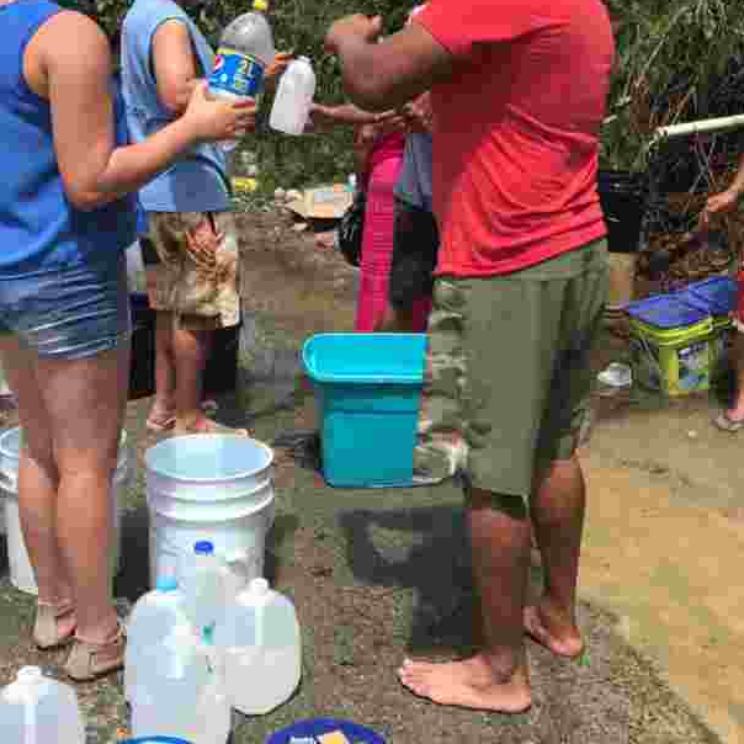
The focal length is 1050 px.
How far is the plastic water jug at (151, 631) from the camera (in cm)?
265.0
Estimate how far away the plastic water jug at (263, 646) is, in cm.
278.7
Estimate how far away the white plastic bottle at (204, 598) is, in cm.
289.3
